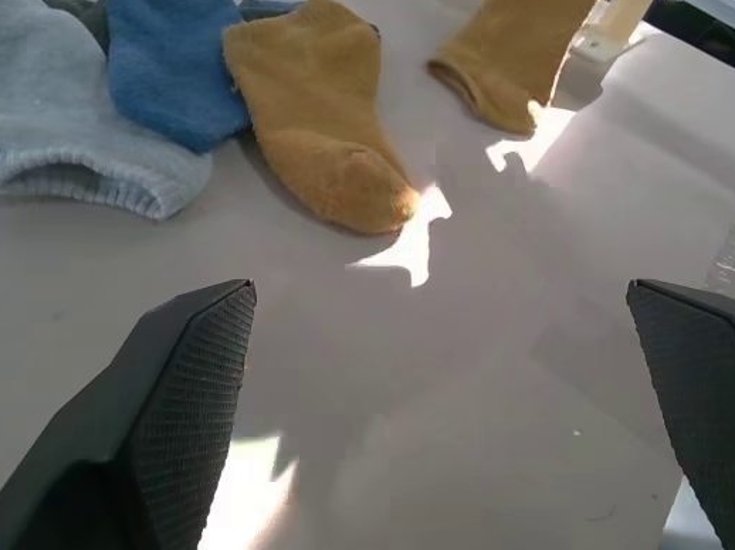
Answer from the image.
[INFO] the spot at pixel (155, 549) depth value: 6.7 cm
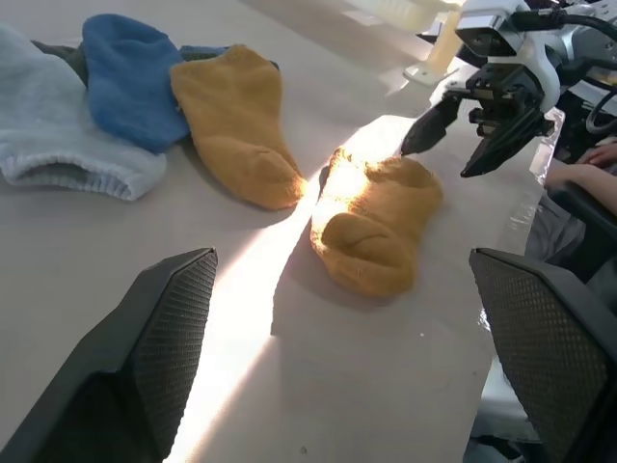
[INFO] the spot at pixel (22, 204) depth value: 19.3 cm
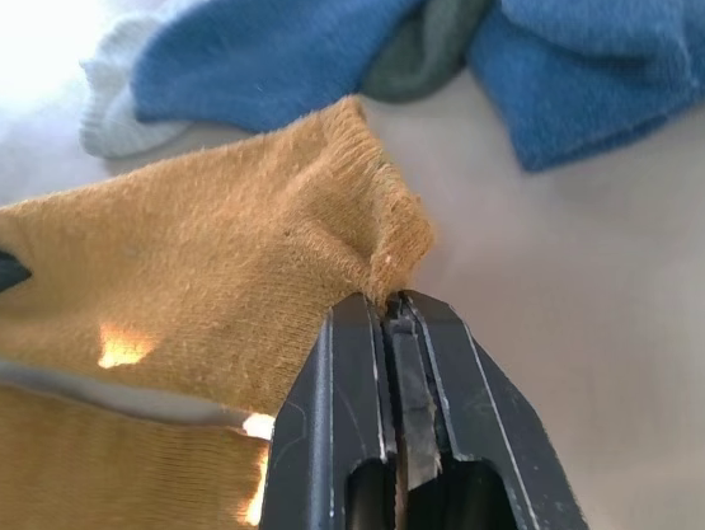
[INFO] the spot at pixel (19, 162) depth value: 25.0 cm
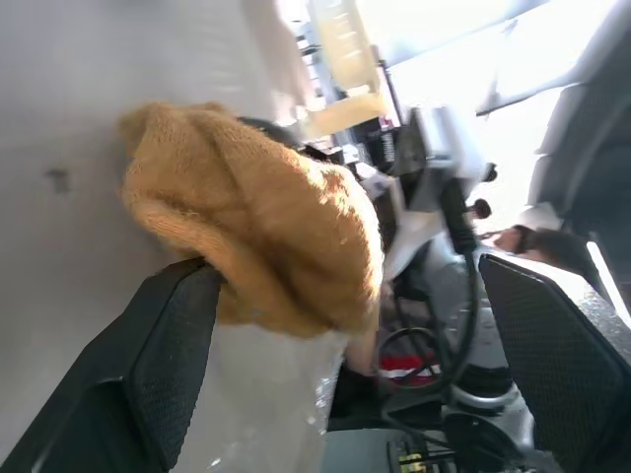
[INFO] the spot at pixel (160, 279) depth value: 7.8 cm
